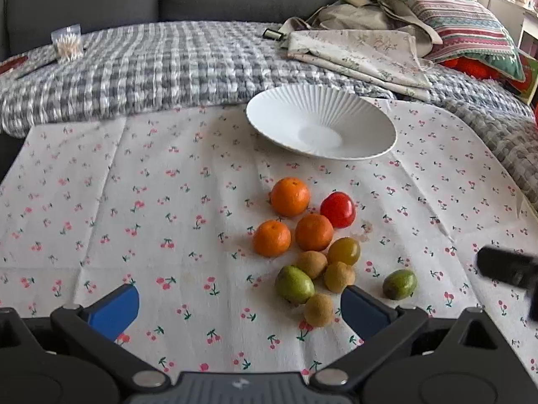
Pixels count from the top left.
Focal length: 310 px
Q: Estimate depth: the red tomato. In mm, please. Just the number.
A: 311
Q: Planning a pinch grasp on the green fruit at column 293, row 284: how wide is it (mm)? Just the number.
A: 33
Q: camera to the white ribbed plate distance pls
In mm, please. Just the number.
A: 463
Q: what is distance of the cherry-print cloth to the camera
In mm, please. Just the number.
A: 350
